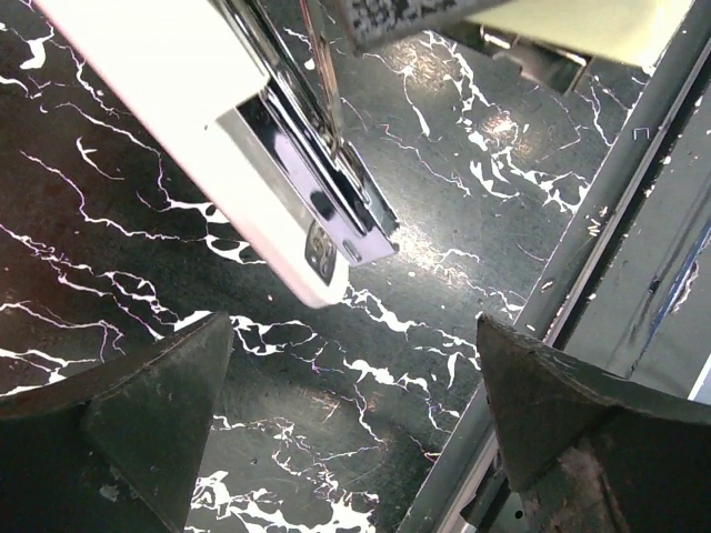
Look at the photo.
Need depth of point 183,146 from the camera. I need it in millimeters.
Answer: 84 mm
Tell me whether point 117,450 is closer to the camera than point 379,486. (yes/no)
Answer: Yes
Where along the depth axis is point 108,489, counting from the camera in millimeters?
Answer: 77 mm
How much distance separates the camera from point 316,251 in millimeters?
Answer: 124 mm
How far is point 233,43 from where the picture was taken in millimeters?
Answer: 79 mm
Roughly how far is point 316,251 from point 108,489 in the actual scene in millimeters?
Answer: 73 mm
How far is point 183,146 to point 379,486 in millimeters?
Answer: 251 mm
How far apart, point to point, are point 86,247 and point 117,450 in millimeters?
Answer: 173 mm
